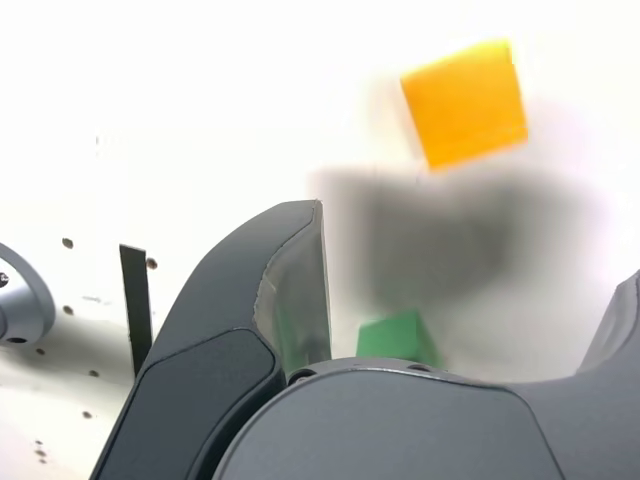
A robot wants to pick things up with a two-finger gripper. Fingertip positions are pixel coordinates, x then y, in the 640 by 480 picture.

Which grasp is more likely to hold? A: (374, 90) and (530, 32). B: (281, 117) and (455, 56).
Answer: A

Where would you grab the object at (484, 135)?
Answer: [[389, 122], [530, 70]]

